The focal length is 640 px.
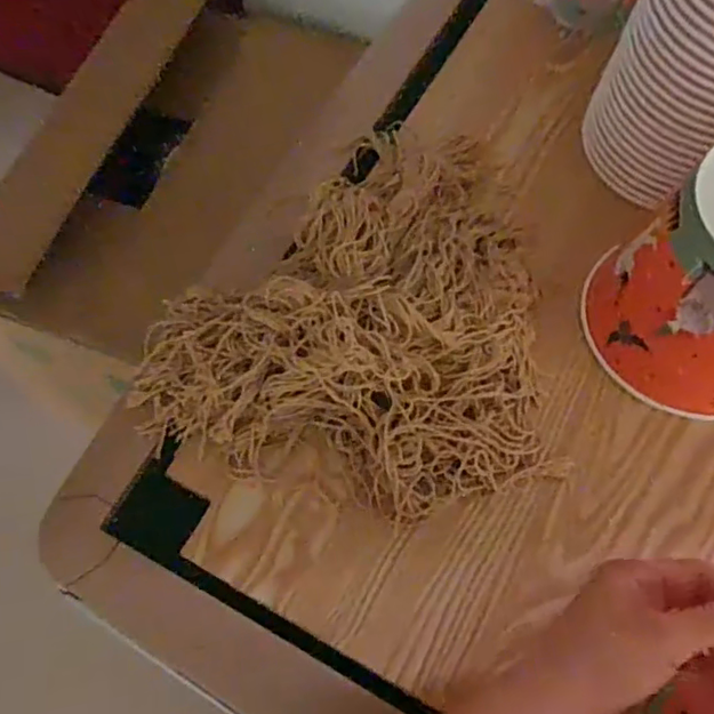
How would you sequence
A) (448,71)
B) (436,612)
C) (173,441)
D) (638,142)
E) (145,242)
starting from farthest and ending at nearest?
1. (145,242)
2. (448,71)
3. (638,142)
4. (173,441)
5. (436,612)

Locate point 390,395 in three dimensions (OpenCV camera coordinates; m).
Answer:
(0.022, 0.027, 0.438)

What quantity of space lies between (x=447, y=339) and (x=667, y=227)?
0.152 meters

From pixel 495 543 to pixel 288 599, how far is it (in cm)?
14.6

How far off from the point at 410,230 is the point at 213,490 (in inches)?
9.67

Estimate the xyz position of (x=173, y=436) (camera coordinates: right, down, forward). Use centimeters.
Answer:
(-13.5, 5.9, 45.9)

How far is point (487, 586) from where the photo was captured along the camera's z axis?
1.398ft

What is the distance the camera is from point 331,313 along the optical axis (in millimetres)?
430

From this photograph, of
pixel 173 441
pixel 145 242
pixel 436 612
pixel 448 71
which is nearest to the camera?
pixel 436 612

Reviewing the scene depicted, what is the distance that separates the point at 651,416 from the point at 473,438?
0.485ft

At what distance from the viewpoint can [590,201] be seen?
588 millimetres

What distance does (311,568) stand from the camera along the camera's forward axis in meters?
0.425

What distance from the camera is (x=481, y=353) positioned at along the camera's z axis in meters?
0.452

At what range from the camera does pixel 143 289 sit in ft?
2.716

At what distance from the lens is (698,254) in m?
0.406

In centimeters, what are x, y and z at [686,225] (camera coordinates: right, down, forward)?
(19.8, -7.8, 41.0)

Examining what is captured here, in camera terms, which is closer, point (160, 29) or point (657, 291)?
point (657, 291)

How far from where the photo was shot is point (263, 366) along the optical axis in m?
0.431

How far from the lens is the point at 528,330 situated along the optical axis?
0.482 m

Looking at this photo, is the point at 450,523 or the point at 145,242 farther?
the point at 145,242

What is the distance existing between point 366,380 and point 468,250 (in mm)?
139

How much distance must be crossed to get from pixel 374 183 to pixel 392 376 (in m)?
0.204
